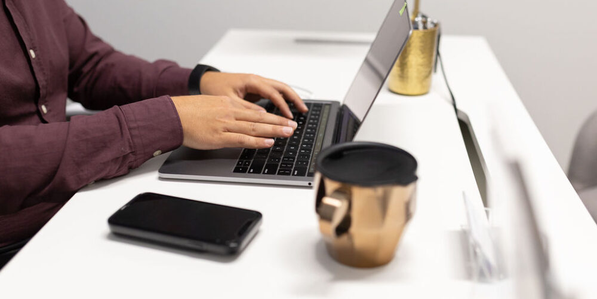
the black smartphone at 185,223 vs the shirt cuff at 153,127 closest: the black smartphone
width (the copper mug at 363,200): 9 cm
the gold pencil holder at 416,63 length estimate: 11 cm
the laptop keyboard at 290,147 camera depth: 94 cm
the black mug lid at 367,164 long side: 9 cm
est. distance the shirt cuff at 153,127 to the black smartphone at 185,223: 16 cm
